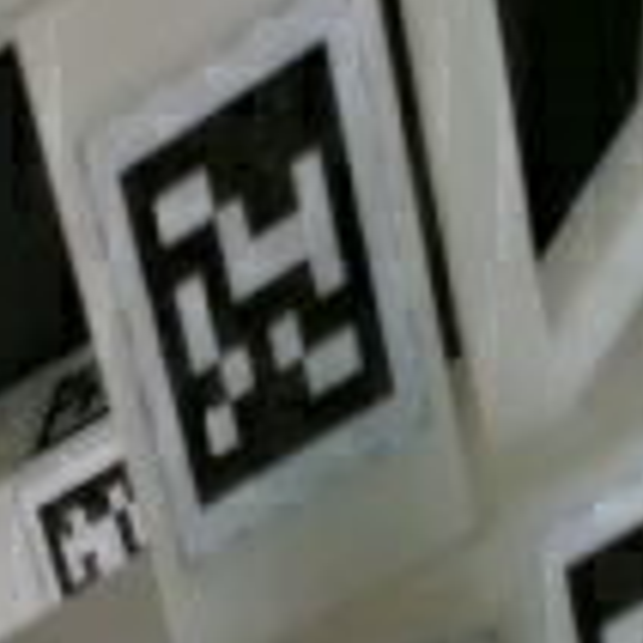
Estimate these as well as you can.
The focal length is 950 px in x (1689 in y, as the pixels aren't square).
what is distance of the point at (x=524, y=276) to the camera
About 10.1 centimeters.
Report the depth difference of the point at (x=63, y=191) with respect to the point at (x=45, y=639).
About -2.7 centimeters.
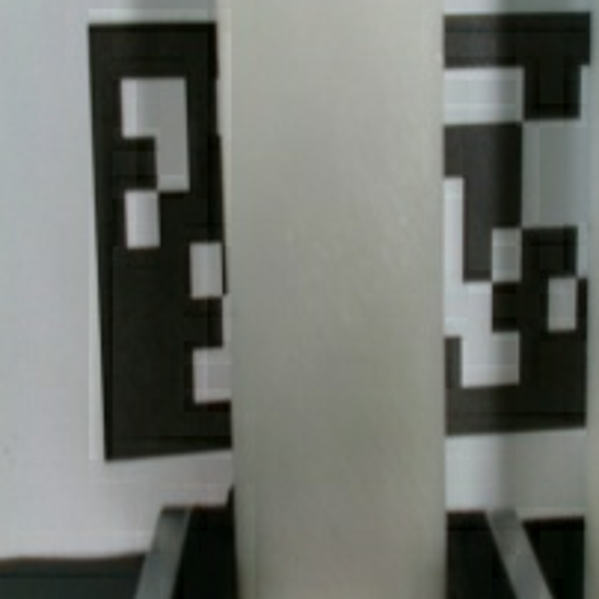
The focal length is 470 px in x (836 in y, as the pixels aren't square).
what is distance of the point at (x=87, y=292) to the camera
About 9.4 centimeters.
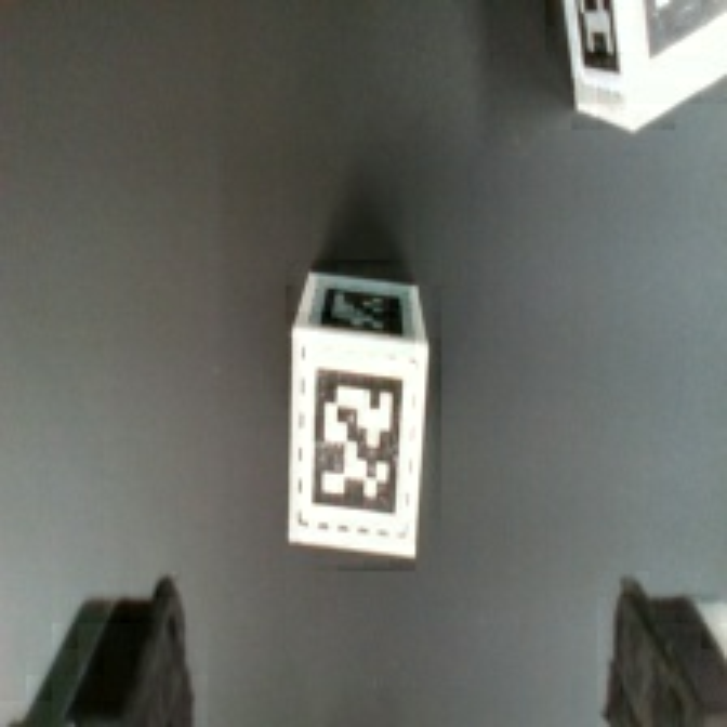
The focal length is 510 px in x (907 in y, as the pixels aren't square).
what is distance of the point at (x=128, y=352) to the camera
About 15.0 centimeters.
